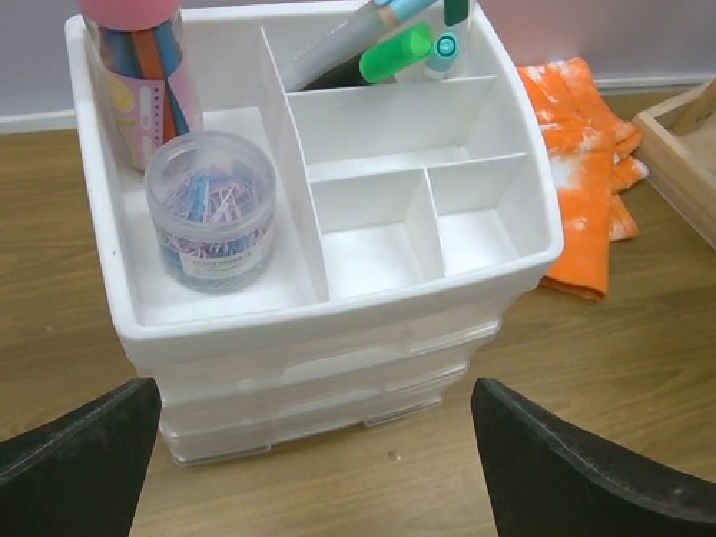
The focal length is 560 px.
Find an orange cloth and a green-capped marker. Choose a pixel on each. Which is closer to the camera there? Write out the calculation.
Orange cloth: pixel (589, 142), depth ≈ 60.1 cm
Green-capped marker: pixel (408, 47), depth ≈ 27.3 cm
Comparison: 27.3 < 60.1
Closer: green-capped marker
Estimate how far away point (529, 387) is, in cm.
52.0
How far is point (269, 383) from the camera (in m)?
0.338
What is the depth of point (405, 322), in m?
0.317
